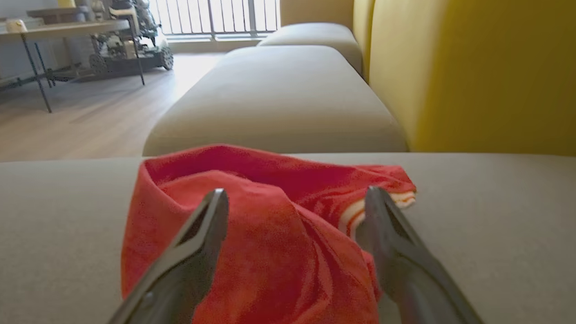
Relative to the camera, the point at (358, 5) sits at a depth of 76.8 in.
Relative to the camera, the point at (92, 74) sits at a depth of 101.7 in.
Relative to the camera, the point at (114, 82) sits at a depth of 98.6 in.
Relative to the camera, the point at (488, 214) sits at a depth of 13.5 in.
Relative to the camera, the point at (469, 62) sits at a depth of 22.0 in.
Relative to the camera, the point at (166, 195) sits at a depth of 8.3 in.
